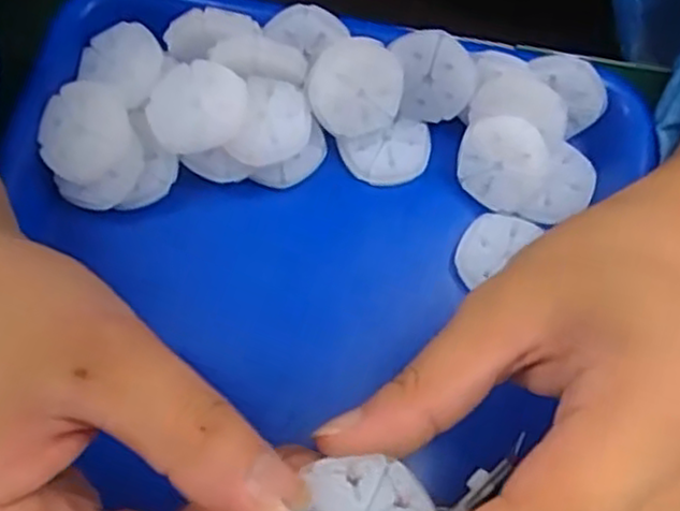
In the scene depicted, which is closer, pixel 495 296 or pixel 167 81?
pixel 495 296

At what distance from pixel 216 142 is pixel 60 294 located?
0.371ft

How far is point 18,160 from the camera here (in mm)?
289

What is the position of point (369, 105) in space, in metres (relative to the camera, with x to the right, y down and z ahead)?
(0.012, -0.060, 0.302)

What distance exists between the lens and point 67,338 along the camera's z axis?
0.603 ft

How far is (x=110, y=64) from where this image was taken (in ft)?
0.997

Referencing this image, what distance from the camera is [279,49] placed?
0.971 feet

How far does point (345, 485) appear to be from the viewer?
19.1cm

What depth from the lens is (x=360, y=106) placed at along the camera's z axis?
0.987 ft

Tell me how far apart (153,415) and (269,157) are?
5.62 inches

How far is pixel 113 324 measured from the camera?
7.28 inches

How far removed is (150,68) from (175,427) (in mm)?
175

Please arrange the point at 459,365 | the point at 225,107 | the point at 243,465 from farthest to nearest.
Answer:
the point at 225,107
the point at 459,365
the point at 243,465

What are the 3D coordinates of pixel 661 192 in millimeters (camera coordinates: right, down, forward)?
(101, -20, 239)

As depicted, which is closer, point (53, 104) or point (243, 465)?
point (243, 465)

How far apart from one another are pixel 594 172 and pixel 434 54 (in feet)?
0.274

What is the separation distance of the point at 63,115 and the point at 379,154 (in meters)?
0.125

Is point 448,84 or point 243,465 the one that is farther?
point 448,84

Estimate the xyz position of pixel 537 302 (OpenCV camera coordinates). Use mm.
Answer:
(53, 13, 203)

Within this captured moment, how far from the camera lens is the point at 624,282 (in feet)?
0.642

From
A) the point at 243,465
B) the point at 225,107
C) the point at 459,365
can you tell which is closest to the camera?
the point at 243,465

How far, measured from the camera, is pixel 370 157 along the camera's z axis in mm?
314

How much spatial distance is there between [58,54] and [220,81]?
0.072 meters
